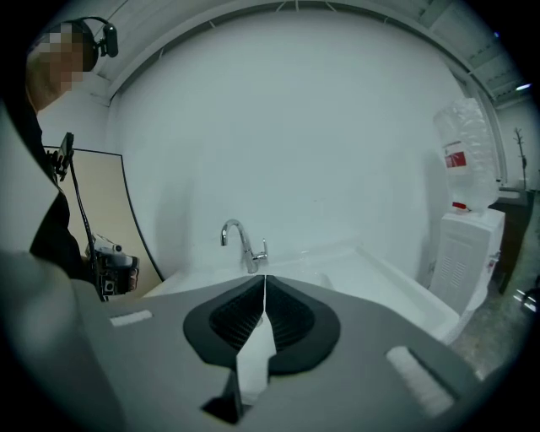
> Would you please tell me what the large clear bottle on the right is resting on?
The clear bottle is on top of a white water dispenser.
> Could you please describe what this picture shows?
A fisheye view over a dark gripper shows a white counter with a chrome faucet against a white wall, a person wearing a head-mounted device on the left, and a water dispenser on the right.
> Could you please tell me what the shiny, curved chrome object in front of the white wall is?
It is a faucet.
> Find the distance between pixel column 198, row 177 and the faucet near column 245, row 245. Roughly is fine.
Around 42 cm
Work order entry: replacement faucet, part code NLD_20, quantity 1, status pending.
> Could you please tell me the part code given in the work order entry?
NLD_20
